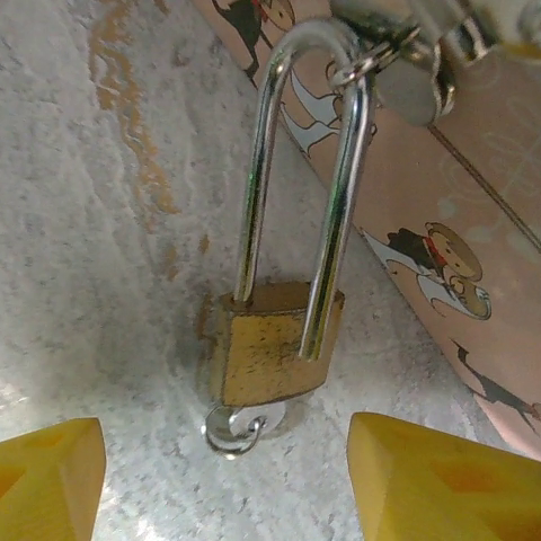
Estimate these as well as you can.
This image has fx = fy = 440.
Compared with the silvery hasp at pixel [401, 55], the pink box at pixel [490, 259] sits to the right in the photo.
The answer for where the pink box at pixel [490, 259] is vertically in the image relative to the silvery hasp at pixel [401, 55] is down.
